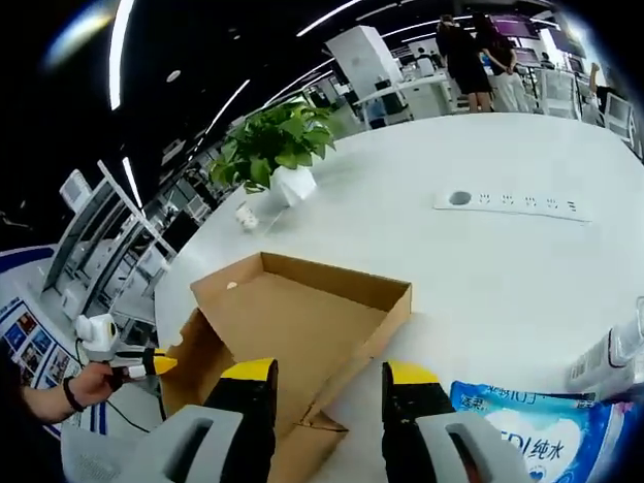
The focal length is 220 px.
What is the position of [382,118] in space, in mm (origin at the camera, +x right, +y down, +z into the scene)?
(1058, -2252, 3389)

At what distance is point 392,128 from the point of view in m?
0.803

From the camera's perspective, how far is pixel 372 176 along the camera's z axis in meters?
0.534

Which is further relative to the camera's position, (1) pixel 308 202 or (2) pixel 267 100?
(2) pixel 267 100

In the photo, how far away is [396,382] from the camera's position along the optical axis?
0.069 meters

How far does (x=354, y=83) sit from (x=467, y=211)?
5602 mm

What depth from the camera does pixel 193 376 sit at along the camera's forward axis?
28.6cm

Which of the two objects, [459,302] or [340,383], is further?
[459,302]

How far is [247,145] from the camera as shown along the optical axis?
19.03 inches

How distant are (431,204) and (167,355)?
526 mm

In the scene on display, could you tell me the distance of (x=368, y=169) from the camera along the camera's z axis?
0.578 metres

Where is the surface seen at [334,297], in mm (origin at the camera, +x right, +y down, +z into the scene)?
(17, 73, 278)

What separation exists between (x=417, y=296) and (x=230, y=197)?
1600 mm

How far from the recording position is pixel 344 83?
458.4 centimetres

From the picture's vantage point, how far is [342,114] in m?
4.842

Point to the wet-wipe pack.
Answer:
[526,438]

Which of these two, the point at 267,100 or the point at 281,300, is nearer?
the point at 281,300

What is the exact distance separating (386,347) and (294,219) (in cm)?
43.1
